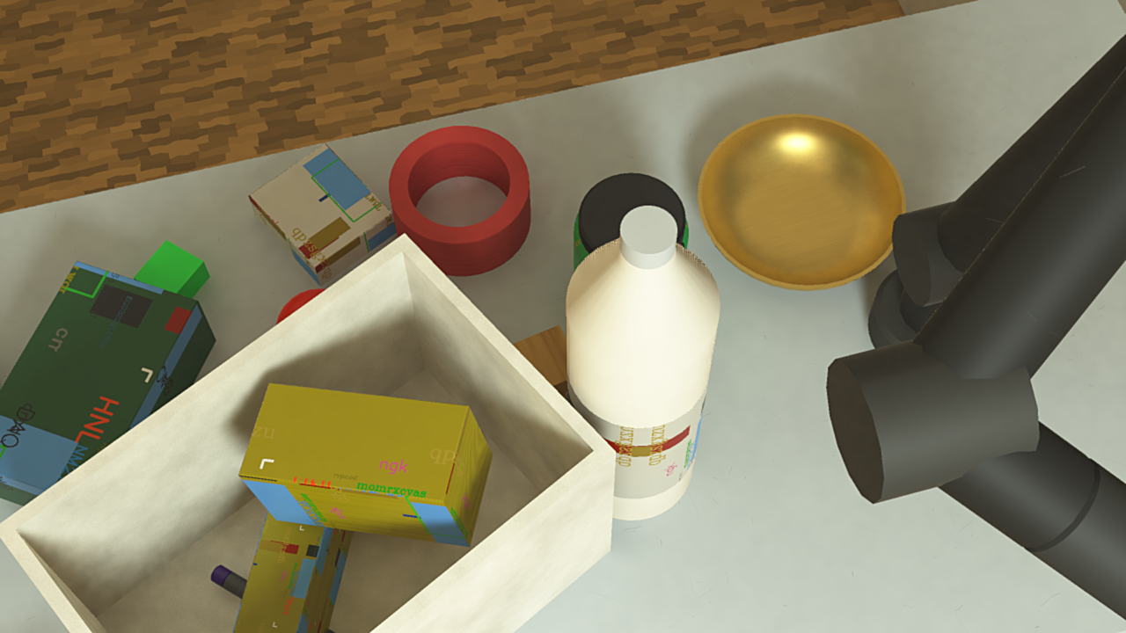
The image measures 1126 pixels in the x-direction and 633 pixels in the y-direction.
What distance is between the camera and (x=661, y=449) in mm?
956

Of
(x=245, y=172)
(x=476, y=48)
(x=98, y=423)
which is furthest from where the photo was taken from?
(x=476, y=48)

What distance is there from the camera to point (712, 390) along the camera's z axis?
3.624 feet

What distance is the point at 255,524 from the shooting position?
1.056m

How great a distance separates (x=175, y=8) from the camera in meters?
2.356

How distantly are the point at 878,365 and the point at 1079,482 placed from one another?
0.100m

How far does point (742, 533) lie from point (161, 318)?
0.428m

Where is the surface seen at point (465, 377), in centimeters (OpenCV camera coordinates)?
(-6.6, 4.1, 103.4)

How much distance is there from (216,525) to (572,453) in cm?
27.6

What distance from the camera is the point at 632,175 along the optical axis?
1.064 metres

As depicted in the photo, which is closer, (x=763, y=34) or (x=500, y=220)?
(x=500, y=220)

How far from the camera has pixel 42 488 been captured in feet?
3.300

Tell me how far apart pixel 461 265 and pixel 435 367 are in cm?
9.1

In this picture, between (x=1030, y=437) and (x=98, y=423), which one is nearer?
(x=1030, y=437)

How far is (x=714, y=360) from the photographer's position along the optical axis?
1116 millimetres

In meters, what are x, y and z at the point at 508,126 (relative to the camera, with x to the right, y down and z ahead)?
(-0.044, -0.151, 1.217)

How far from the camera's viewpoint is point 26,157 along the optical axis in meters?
2.226
